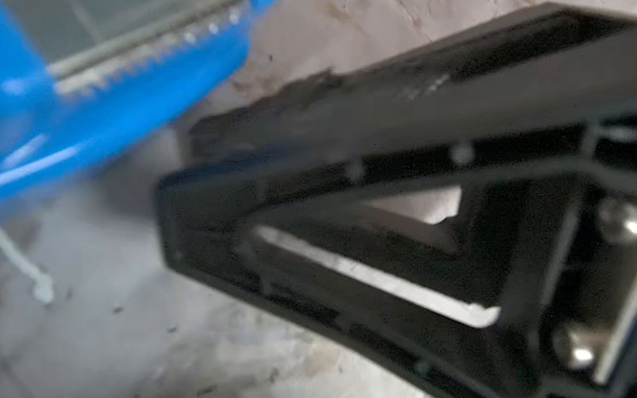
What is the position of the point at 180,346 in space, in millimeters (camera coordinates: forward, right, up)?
(89, -26, -28)

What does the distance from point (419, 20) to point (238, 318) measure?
106 millimetres

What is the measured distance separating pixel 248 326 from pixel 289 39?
2.53 inches

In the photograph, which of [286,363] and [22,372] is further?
[286,363]

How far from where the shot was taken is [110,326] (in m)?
0.083

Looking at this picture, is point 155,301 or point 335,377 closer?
point 155,301

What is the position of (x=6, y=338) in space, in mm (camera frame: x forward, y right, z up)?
(74, -47, -21)

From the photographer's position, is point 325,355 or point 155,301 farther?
point 325,355

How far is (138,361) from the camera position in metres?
0.085

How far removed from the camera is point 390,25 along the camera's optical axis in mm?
135

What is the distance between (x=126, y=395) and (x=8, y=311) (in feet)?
0.075

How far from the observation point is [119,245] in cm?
8.5

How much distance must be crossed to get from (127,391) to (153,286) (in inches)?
0.70

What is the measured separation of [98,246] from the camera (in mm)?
83

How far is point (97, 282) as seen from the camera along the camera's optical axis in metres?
0.082

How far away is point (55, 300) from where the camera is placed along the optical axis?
7.8 cm

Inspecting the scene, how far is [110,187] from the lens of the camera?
85mm

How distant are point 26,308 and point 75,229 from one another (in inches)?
0.52

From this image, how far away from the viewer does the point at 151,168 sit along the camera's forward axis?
8.9 centimetres

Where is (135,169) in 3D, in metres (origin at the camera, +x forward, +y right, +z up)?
(0.088, -0.033, 0.005)

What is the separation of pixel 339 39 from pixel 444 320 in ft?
0.261
